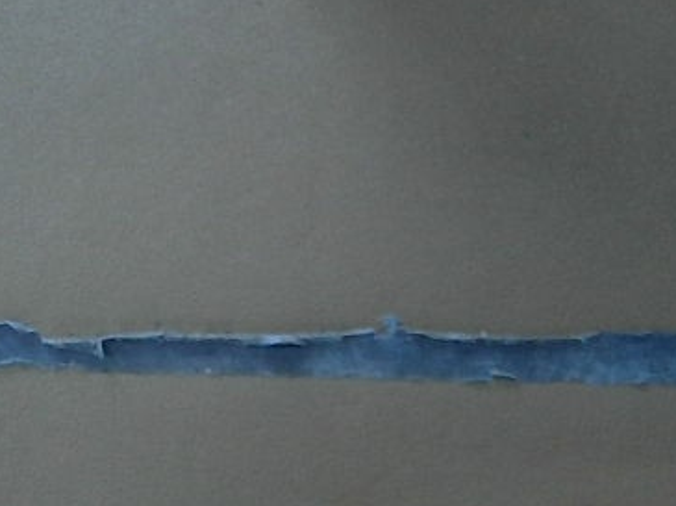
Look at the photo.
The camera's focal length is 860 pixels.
| the point at (63, 215) depth | 16.4 centimetres |
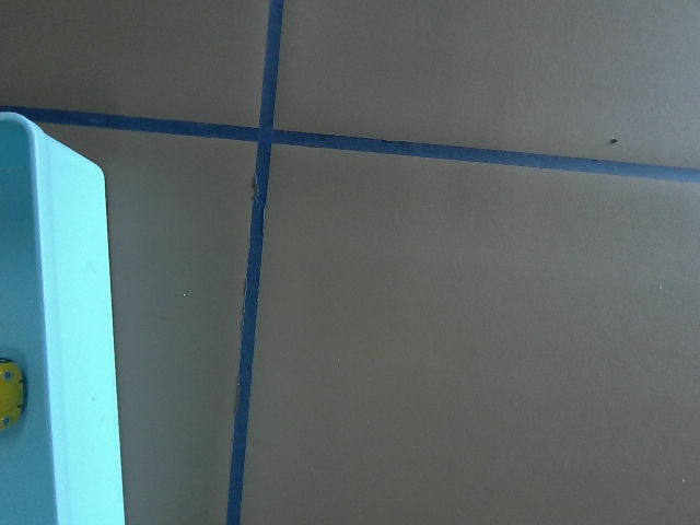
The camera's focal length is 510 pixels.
| the point at (650, 39) depth | 38.2 centimetres |
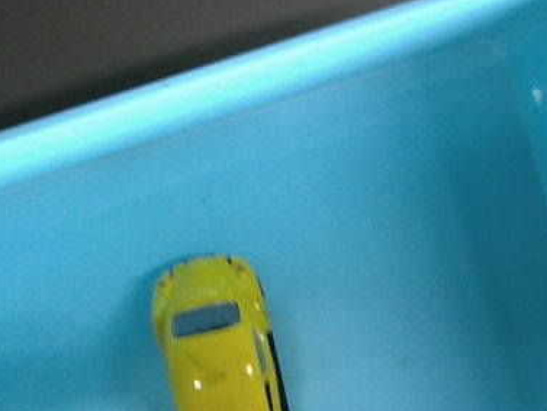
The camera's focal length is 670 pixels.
| the point at (10, 401) depth | 29.4 centimetres |
